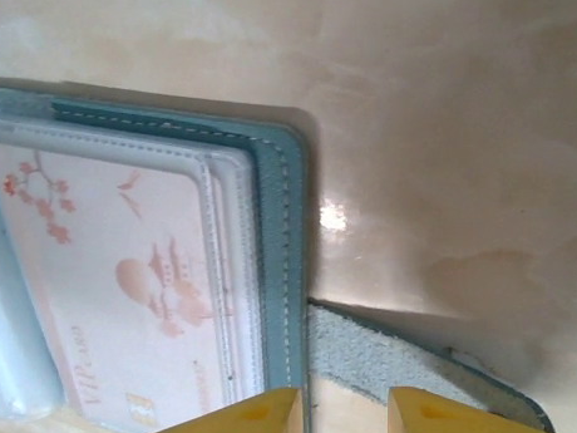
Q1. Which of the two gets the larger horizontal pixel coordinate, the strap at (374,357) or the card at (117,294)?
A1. the strap

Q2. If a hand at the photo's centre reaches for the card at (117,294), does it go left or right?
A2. left

